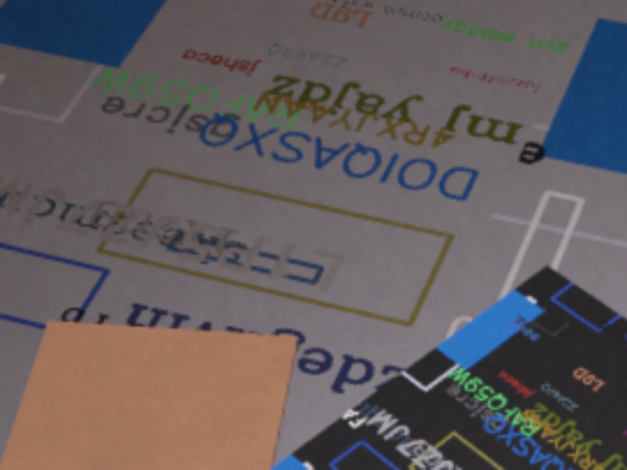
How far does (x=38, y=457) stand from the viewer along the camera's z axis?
0.54 m

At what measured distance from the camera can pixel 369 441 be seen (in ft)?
1.65

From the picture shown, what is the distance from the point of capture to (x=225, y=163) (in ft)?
2.07

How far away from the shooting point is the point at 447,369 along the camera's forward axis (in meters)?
0.52

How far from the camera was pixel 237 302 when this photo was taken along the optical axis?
0.58 m

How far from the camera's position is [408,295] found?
58.2 cm
